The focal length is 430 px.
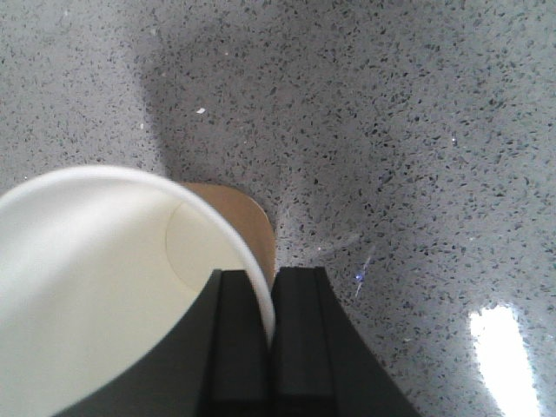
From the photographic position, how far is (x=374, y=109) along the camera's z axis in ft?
0.70

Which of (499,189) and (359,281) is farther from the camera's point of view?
(359,281)

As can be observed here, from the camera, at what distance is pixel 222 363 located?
7.5 cm

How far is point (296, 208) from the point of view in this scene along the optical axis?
0.23 meters

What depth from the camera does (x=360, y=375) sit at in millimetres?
72

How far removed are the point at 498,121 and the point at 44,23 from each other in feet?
0.90

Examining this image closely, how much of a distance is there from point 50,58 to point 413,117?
22.8cm

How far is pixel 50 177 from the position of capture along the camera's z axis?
0.10m

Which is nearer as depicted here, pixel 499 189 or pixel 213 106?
pixel 499 189

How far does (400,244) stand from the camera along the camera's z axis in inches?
8.40

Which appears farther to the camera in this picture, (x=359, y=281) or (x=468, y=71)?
(x=359, y=281)

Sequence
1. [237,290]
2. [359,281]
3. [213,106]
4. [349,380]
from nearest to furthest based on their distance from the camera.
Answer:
[349,380] → [237,290] → [359,281] → [213,106]

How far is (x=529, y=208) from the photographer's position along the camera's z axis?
19.4cm

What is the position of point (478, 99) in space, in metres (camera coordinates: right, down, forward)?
(0.096, -0.042, 0.198)

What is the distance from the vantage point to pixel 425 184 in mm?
207

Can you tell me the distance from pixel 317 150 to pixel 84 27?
0.551 feet

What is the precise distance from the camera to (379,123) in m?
0.21

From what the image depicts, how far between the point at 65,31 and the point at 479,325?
28.9 centimetres

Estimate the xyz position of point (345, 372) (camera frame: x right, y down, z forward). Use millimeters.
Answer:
(13, 31, 73)

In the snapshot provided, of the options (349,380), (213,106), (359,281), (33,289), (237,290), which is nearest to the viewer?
(349,380)

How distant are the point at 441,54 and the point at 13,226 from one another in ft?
0.61

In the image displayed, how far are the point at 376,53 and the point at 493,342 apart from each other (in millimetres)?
148

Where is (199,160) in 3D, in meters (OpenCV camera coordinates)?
(-0.039, -0.018, 0.249)
